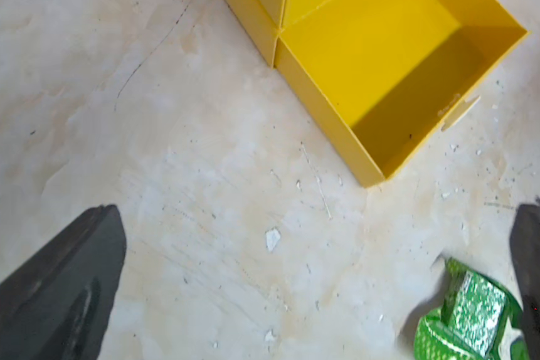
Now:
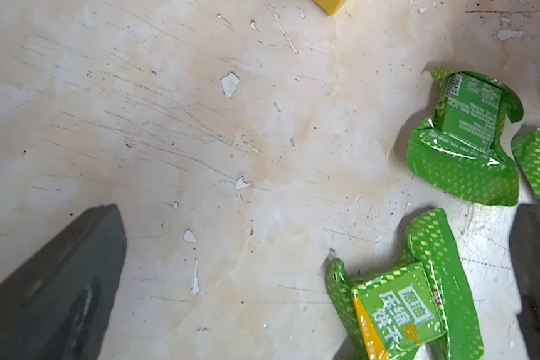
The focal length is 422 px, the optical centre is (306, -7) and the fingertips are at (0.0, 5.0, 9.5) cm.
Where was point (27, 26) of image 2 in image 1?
[124, 156]
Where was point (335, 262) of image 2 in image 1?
out of view
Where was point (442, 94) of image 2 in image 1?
[453, 287]
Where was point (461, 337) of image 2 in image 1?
out of view
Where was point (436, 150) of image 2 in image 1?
[440, 341]
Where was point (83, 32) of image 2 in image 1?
[164, 169]
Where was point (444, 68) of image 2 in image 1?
[458, 260]
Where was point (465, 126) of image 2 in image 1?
[469, 324]
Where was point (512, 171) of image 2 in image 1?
out of view
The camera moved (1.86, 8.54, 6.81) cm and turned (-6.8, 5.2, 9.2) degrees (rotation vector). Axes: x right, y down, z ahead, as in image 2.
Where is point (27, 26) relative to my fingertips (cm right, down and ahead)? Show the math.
Same point in image 1: (124, 156)
Lens distortion: small, but non-square pixels can throw off triangulation
Estimated depth ≈ 26.2 cm
Right of the camera = (x − centre x) × depth / focal length = (27 − 306) × 26.2 / 422 = -17.3 cm
Down from the camera = (y − centre y) × depth / focal length = (26 − (-7)) × 26.2 / 422 = 2.0 cm
From the fingertips = (right, down, depth) − fingertips = (-17.3, 2.0, 26.2) − (0.0, 5.0, 9.5) = (-17.3, -3.0, 16.7) cm
Would closing now pinch that exact spot? no
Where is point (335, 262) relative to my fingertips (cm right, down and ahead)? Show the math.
Same point in image 1: out of view, so can't triangulate
Estimated depth ≈ 22.8 cm
Right of the camera ≈ 1.5 cm
Down from the camera ≈ 13.7 cm
From the fingertips = (right, down, depth) − fingertips = (1.5, 13.7, 22.8) − (0.0, 5.0, 9.5) = (1.5, 8.7, 13.3) cm
Would closing now pinch that exact spot? no
